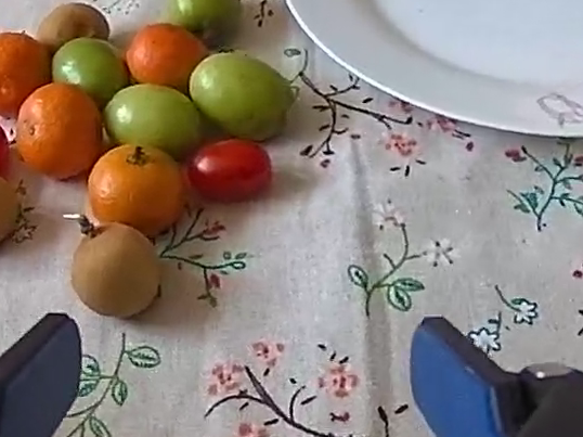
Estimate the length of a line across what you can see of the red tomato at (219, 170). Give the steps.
True span ≈ 2.8 cm
Edges: (186, 170), (271, 170)
Span in the image = 271 - 186 = 85 px
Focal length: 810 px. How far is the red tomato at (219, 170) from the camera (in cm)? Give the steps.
Distance = focal length × true span / span in the image = 810 × 2.8 / 85 = 26.7 cm
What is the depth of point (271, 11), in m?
0.333
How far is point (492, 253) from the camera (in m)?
0.239
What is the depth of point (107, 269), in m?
0.230
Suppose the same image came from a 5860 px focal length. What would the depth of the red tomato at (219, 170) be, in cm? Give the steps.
Distance = focal length × true span / span in the image = 5860 × 2.8 / 85 = 193.0 cm
